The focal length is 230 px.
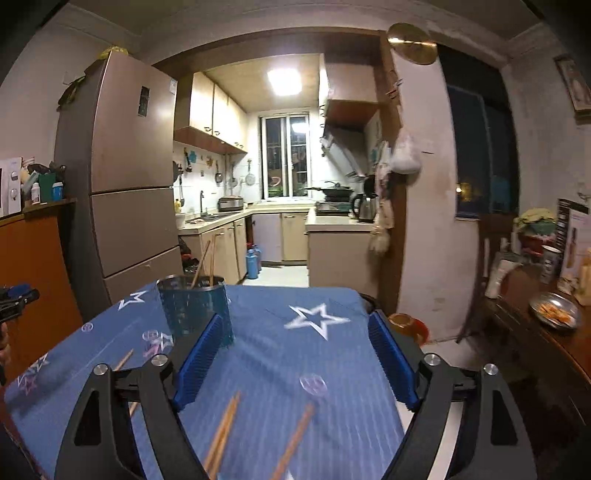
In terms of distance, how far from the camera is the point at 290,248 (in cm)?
304.0

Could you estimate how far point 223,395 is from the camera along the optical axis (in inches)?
11.70

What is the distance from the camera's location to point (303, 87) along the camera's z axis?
2217mm

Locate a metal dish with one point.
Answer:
[554, 310]

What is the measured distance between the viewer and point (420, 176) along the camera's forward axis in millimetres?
1091

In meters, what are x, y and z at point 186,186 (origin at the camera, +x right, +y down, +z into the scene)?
(-1.192, -0.722, 2.246)

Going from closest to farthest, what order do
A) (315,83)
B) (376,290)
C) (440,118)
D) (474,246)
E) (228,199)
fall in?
1. (440,118)
2. (474,246)
3. (376,290)
4. (315,83)
5. (228,199)

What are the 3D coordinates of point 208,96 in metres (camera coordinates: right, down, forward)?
(-0.861, -1.541, 1.764)

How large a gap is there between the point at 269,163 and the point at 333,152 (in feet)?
4.10

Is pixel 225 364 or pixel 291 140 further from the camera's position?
pixel 291 140

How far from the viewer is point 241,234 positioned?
2554 mm

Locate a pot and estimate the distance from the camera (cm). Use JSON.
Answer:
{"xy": [406, 325], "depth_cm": 111.7}

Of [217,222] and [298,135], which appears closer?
[217,222]

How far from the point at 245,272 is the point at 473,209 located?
2417 mm

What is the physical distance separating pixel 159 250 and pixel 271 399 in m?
1.04

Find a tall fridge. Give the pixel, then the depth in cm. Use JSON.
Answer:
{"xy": [126, 185], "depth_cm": 78.0}

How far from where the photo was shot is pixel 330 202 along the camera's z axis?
6.615 ft

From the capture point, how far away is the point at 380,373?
33.0 centimetres

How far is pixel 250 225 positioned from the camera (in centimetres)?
299.5

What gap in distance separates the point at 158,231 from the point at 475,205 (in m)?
1.93
